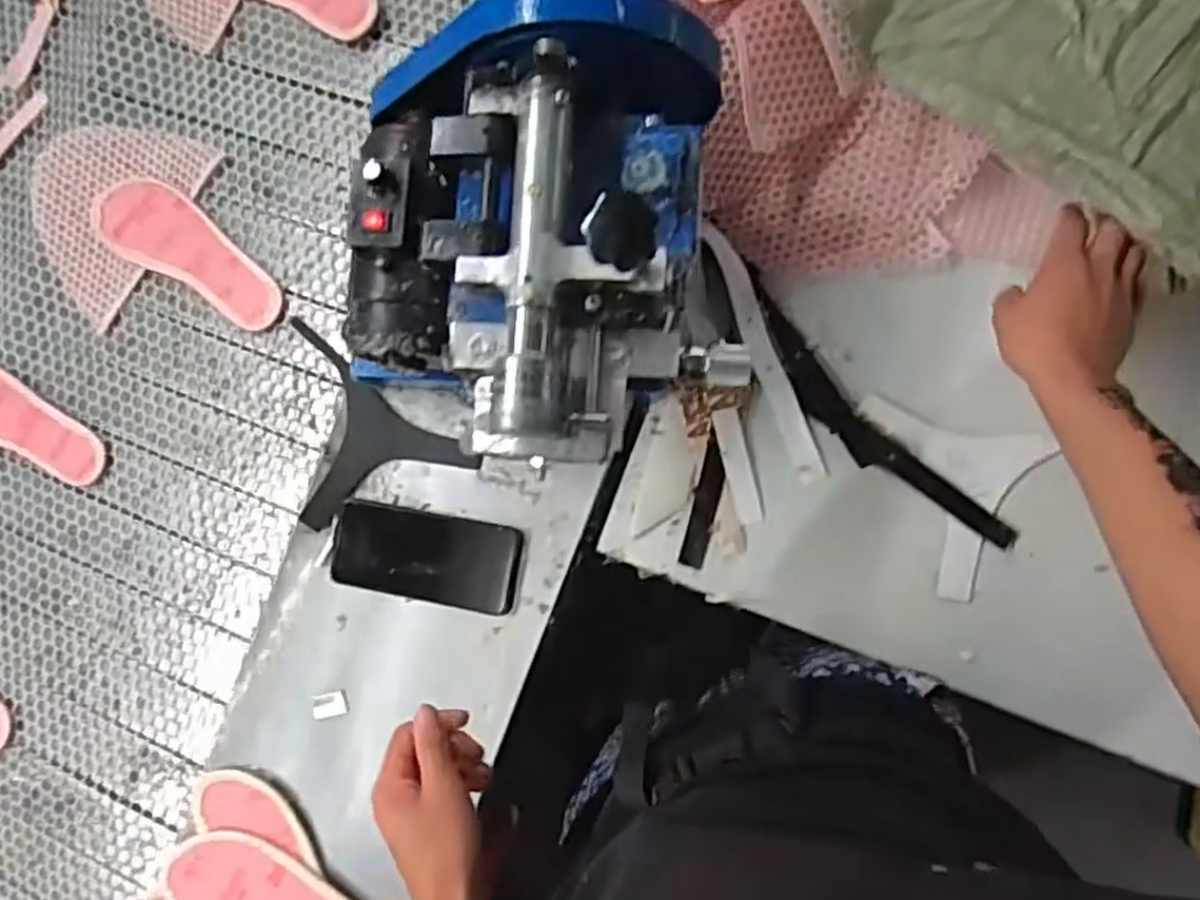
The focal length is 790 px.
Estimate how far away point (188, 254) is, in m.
0.780
